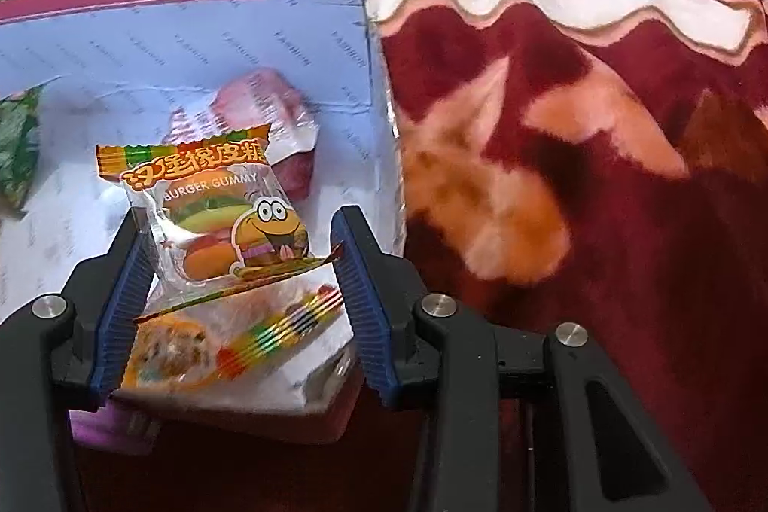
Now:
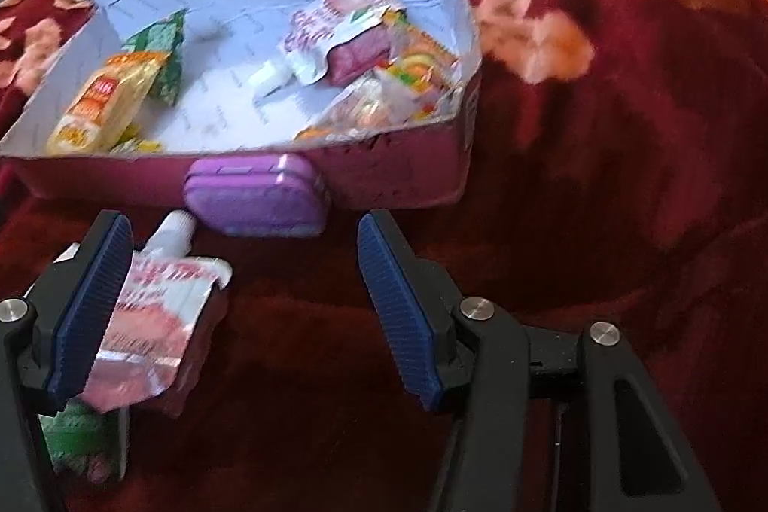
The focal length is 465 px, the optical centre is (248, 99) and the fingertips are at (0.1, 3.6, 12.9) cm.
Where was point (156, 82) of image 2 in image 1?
[0, 178]
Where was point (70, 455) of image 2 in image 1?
out of view
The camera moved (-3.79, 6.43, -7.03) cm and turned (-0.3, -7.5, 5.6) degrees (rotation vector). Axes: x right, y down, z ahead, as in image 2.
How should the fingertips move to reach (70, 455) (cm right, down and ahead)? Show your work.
Match in image 1: out of view, so can't triangulate
Depth by eye ≈ 12.1 cm
Right of the camera ≈ -6.4 cm
Down from the camera ≈ 12.8 cm
From the fingertips = (right, down, depth) - fingertips = (-6.4, 12.8, 12.1) - (0.1, 3.6, 12.9) = (-6.5, 9.2, -0.8) cm
If I closed now, would that point be between the fingertips? no
